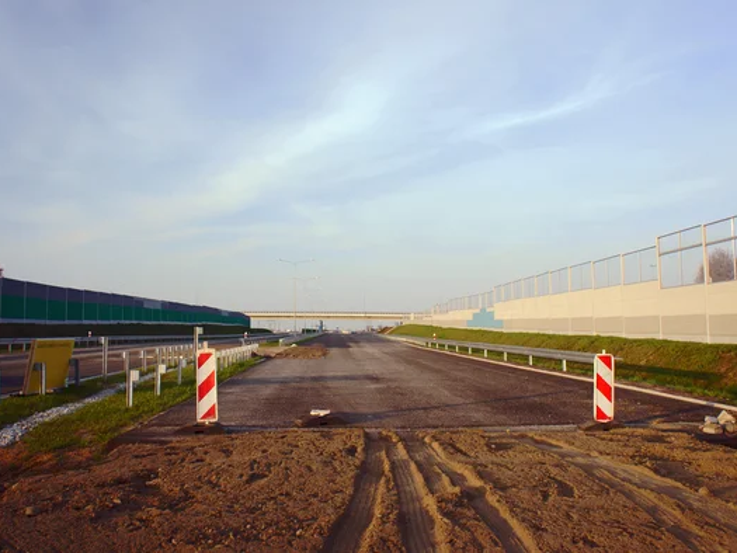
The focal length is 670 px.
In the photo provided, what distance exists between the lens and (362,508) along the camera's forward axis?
6.35 meters

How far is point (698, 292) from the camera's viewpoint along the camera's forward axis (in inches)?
978

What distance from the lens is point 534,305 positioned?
50.0m

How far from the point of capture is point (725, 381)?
63.6ft

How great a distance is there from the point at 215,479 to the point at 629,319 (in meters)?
27.8

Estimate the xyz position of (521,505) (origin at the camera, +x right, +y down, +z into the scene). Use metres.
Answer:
(1.48, 2.22, 6.39)

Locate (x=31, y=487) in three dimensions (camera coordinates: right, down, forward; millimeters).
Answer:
(-3715, 2332, 7428)

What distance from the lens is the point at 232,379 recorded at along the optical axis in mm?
23016

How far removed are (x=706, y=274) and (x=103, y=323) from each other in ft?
177

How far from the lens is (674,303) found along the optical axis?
87.2 ft

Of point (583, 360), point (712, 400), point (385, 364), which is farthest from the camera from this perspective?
point (385, 364)

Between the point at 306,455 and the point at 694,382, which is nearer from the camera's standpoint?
the point at 306,455

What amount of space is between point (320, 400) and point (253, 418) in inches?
126

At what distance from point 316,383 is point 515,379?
665 cm

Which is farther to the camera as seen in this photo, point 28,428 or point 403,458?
point 28,428

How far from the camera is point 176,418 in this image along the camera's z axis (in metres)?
13.3

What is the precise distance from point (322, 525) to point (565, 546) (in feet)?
6.65

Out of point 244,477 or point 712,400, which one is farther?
point 712,400

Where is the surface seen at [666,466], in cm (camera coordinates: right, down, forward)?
(370, 237, 819)

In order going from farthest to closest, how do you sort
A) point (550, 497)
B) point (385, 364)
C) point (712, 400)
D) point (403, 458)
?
point (385, 364), point (712, 400), point (403, 458), point (550, 497)

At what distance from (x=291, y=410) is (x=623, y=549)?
10.1 metres

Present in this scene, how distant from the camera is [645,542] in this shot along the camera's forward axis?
533 centimetres

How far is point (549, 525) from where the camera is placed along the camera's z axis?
5.76 m
